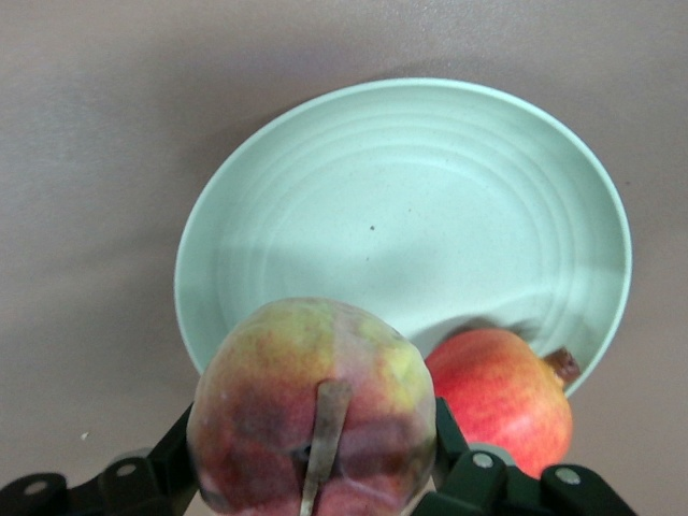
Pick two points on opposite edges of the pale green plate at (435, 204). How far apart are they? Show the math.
Physical span ≈ 20.7 cm
Edge pixels: (191, 216), (630, 244)
Span in pixels = √((630 - 191)² + (244 - 216)²) = 440 px
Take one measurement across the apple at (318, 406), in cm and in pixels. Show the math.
Physical span ≈ 7.2 cm
Edge pixels: (192, 406), (434, 406)
Span in pixels = 434 - 192 = 242 px
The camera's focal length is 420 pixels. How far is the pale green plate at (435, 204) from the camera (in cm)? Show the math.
Distance = focal length · physical span / span in pixels = 420 · 20.7 / 440 = 19.8 cm
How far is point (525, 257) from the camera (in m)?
0.221
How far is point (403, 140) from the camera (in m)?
0.192
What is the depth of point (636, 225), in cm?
21.9
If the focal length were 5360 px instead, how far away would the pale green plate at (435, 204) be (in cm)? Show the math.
Distance = focal length · physical span / span in pixels = 5360 · 20.7 / 440 = 252.2 cm
